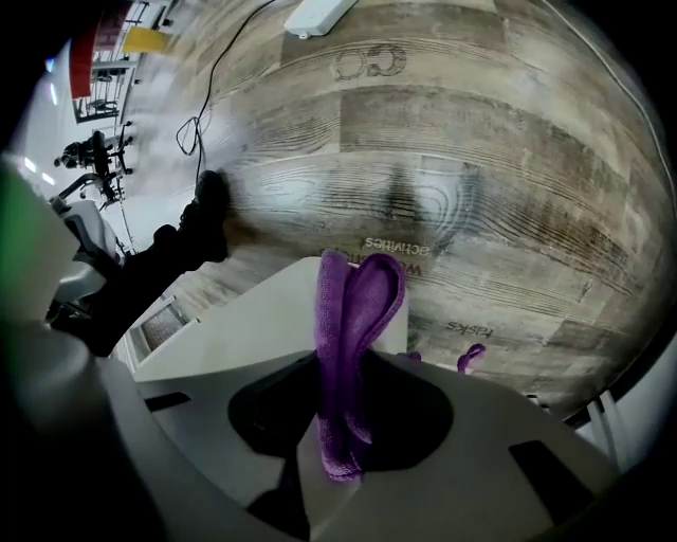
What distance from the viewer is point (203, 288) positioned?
0.703 meters

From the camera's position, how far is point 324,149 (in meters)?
0.215

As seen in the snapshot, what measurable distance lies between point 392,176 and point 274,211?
9.28 inches

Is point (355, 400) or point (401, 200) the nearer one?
point (355, 400)

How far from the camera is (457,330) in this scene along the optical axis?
262mm

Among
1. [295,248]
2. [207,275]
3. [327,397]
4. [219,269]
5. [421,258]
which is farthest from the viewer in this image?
[207,275]

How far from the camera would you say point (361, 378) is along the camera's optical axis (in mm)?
87

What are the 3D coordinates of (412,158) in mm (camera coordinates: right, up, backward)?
(96, 153, -178)

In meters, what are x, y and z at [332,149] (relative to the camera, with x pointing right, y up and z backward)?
(-0.012, 0.188, -0.211)

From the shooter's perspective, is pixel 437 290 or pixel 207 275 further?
pixel 207 275

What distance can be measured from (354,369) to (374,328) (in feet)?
0.092

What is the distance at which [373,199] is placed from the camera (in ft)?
0.736

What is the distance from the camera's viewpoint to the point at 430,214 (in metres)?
0.203

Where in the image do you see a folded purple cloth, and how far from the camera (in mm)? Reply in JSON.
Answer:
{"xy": [353, 318], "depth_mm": 96}

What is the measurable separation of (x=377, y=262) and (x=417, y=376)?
0.232 feet

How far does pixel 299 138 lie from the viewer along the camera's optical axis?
0.716ft

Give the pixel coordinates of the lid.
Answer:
[254,318]

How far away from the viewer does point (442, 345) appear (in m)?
0.290

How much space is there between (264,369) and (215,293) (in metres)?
0.808
